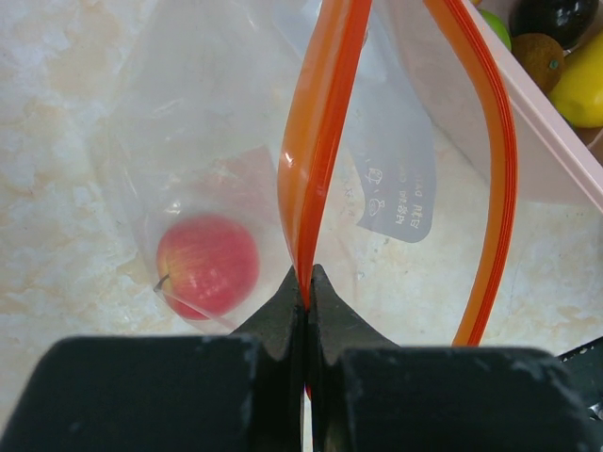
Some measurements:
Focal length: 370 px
Input: Quick one: is the red apple at (x=208, y=258) under 6 cm wide? Answer yes or no.
Output: no
Input: So how far away from us is the red apple at (x=208, y=258) in this picture? Use a full sentence.
Output: The distance between the camera and the red apple at (x=208, y=258) comes out to 32.9 cm.
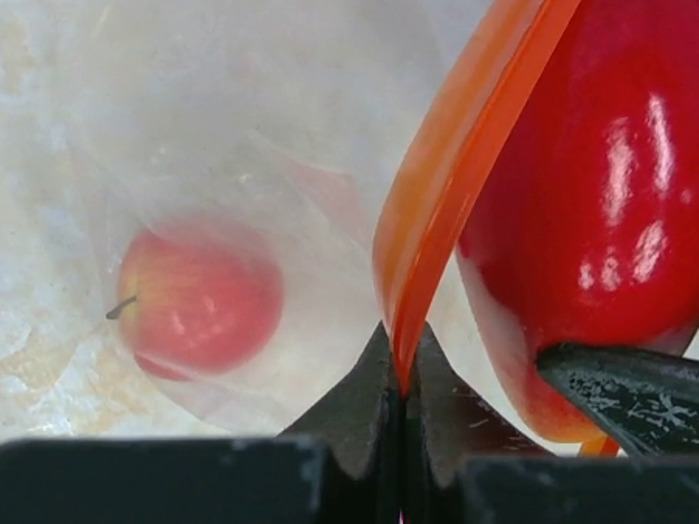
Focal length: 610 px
Input: So how far away from us is the red apple at (x=200, y=292) in this picture? Use a full sentence.
Output: The distance between the camera and the red apple at (x=200, y=292) comes out to 32.2 cm.
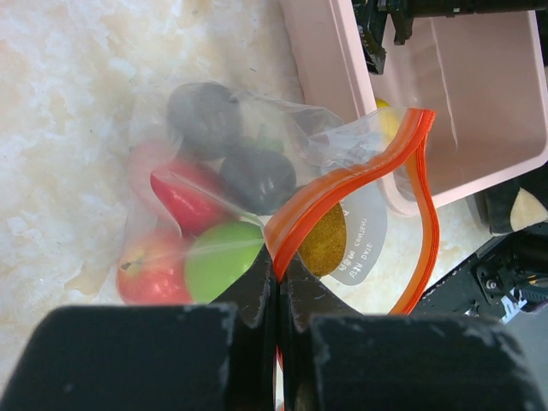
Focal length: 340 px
Input: So how far away from us is the red apple at (x=187, y=187) in this picture? Use a full sentence.
Output: The distance between the camera and the red apple at (x=187, y=187) comes out to 31.9 cm.
